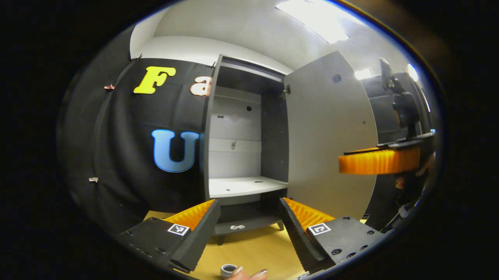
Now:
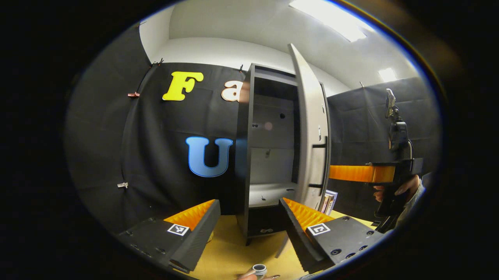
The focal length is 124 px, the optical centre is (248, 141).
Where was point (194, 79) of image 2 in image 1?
[166, 73]
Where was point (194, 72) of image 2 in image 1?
[167, 67]
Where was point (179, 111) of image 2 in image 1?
[147, 103]
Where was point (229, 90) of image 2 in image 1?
[199, 85]
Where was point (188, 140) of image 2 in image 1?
[154, 133]
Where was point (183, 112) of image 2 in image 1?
[151, 105]
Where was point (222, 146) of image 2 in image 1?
[188, 140]
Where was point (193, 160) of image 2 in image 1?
[159, 153]
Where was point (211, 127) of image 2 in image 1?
[177, 120]
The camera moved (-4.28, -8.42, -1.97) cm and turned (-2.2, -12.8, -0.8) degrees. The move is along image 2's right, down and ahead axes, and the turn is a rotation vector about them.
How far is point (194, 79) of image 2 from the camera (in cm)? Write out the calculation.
Same point in image 1: (166, 73)
Lens distortion: too large to triangulate
Depth by eye ≈ 82.5 cm
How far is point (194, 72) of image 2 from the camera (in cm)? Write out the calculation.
Same point in image 1: (167, 67)
Lens distortion: too large to triangulate
Depth by eye ≈ 83.2 cm
